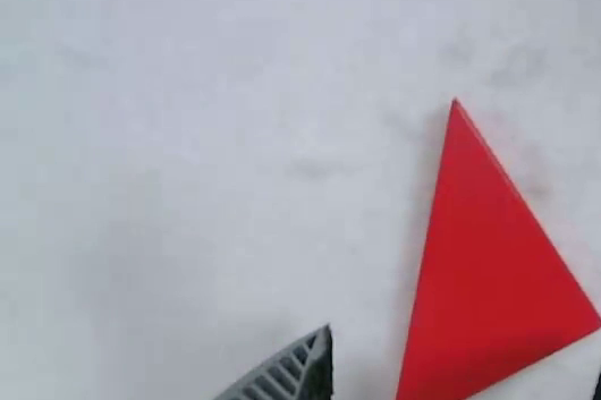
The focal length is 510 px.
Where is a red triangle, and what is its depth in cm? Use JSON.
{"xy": [500, 303], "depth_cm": 14.0}
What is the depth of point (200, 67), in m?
0.141
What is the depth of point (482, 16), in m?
0.125
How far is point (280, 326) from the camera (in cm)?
16.2
